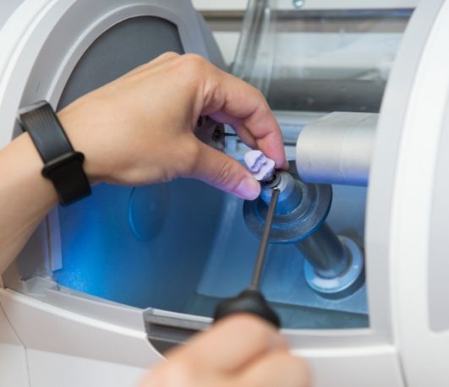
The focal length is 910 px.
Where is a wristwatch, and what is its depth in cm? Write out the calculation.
Location: (56, 152)
Opposite edges: (31, 105), (79, 198)
Size in the image = sqrt((79 - 31)^2 + (198 - 105)^2) = 105 px
Physical size: about 6.0 cm
Depth = focal length * physical size / size in the image = 910 * 6.0 / 105 = 52.0 cm
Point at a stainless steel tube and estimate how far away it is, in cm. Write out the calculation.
Location: (336, 149)
Opposite edges: (298, 173), (376, 124)
Size in the image = sqrt((376 - 298)^2 + (173 - 124)^2) = 92 px
Physical size: about 5.3 cm
Depth = focal length * physical size / size in the image = 910 * 5.3 / 92 = 52.4 cm
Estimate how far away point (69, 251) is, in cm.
57.5
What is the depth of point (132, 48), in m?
0.62
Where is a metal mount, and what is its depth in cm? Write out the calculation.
Location: (308, 232)
Opposite edges: (267, 182), (355, 290)
Size in the image = sqrt((355 - 267)^2 + (290 - 182)^2) = 139 px
Physical size: about 9.2 cm
Depth = focal length * physical size / size in the image = 910 * 9.2 / 139 = 60.2 cm
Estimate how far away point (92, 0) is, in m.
0.57
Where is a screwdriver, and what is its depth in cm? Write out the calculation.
Location: (253, 291)
Opposite edges: (246, 311), (278, 189)
Size in the image = sqrt((278 - 246)^2 + (311 - 189)^2) = 126 px
Physical size: about 5.8 cm
Depth = focal length * physical size / size in the image = 910 * 5.8 / 126 = 41.9 cm
